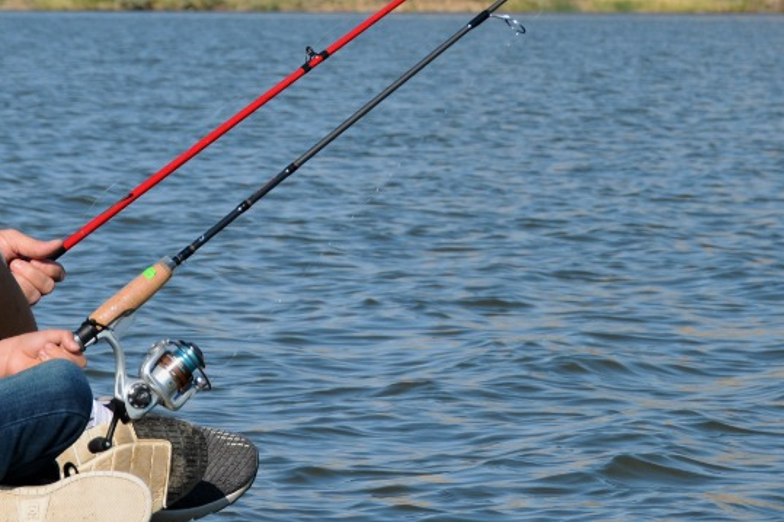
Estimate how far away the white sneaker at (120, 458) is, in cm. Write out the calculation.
Edges: (59, 456), (166, 503)
Actual span across the view ≈ 21.7 cm
Span in pixels = √((166 - 59)² + (503 - 456)²) = 117 px
Focal length ≈ 2370 px
Depth = focal length × actual span / span in pixels = 2370 × 21.7 / 117 = 439.6 cm
